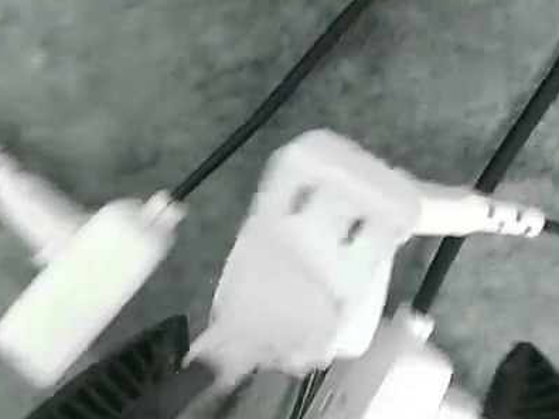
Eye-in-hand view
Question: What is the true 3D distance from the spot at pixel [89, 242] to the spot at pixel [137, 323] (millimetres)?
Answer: 47 millimetres

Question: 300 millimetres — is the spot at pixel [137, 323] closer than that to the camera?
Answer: yes

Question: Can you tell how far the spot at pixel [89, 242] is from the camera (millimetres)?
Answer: 156 millimetres

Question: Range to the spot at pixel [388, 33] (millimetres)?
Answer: 177 millimetres

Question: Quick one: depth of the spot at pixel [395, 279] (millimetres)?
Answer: 198 millimetres

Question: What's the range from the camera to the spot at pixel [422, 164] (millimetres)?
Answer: 188 millimetres

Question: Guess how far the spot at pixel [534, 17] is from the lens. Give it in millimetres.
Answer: 179 millimetres

